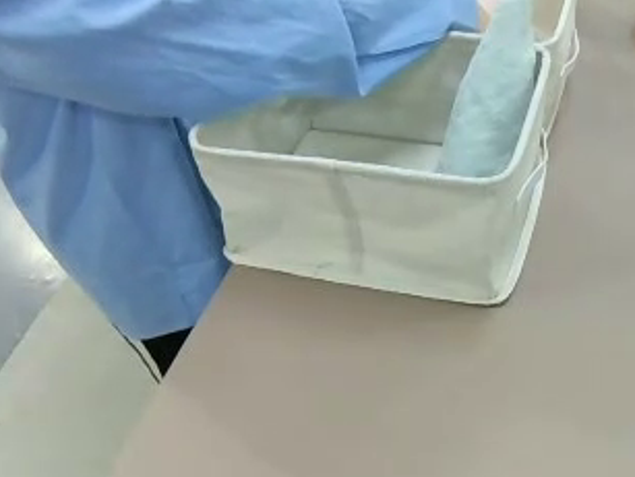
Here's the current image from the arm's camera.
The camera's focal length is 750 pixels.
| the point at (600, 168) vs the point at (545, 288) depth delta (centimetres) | 10.3 |
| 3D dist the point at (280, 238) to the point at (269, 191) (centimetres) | 5.7 |
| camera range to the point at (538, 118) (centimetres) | 62.0 |
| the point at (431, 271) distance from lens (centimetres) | 62.6 |
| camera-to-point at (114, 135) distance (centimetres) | 70.4 |
